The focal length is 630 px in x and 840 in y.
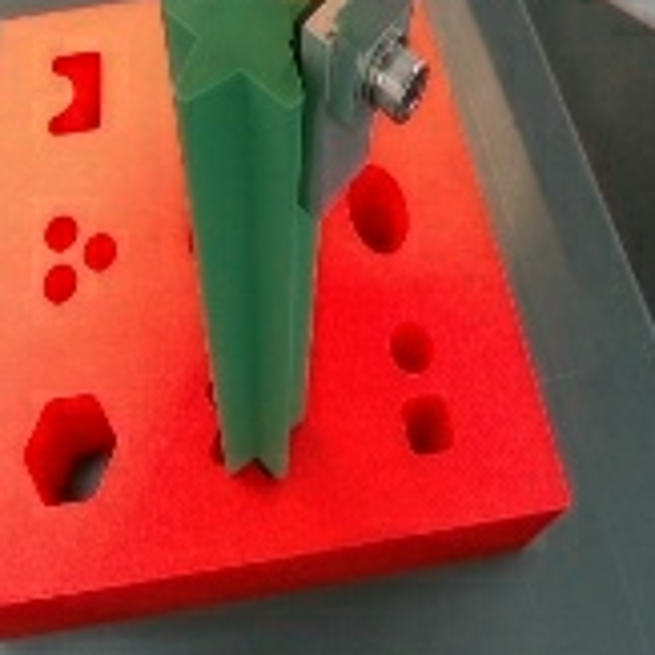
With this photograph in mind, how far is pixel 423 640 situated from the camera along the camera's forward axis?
0.899ft

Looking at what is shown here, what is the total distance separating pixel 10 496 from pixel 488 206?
10.31 inches

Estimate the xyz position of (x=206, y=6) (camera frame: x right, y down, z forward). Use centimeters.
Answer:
(-2.4, -4.9, 12.1)

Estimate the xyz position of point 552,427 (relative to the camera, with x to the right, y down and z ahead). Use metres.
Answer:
(0.104, 0.035, 0.313)

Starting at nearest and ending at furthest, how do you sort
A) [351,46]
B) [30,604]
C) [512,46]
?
[351,46], [30,604], [512,46]

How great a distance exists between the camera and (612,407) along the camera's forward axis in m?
0.32

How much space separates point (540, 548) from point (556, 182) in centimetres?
15.5

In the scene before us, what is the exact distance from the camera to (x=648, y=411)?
321 millimetres

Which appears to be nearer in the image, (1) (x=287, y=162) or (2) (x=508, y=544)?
(1) (x=287, y=162)

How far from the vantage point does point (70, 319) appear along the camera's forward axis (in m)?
0.25

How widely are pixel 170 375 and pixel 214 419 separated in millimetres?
23

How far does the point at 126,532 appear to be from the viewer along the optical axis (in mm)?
228

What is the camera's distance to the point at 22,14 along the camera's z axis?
37.5cm

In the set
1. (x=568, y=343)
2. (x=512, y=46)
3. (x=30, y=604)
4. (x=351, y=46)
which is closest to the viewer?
(x=351, y=46)

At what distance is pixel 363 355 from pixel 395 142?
0.282 feet

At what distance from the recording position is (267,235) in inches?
5.64

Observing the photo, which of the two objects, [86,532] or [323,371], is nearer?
[86,532]

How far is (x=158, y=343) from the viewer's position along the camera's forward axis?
0.26 m

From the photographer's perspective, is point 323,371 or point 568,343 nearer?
point 323,371

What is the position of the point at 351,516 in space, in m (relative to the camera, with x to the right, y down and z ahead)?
(0.008, 0.052, 0.240)

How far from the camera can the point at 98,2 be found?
0.38 metres

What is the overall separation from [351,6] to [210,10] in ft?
0.10

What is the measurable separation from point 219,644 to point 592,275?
23.3 cm
